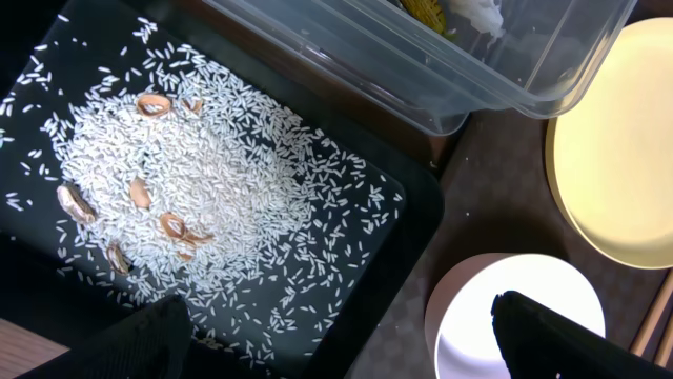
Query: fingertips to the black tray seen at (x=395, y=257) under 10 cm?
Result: no
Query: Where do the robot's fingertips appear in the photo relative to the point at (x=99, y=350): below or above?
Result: The robot's fingertips appear above the point at (x=99, y=350) in the photo.
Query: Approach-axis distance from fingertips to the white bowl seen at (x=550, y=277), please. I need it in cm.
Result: 11.3 cm.
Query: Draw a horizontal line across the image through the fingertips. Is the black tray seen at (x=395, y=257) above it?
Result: Yes.
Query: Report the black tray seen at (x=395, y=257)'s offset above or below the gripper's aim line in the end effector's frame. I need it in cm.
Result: It's 7.2 cm down in the gripper's frame.
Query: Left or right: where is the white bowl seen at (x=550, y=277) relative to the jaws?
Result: Easy: right.
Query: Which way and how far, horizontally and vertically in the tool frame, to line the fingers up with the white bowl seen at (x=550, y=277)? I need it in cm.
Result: Move 14.6 cm right and 8.4 cm down.
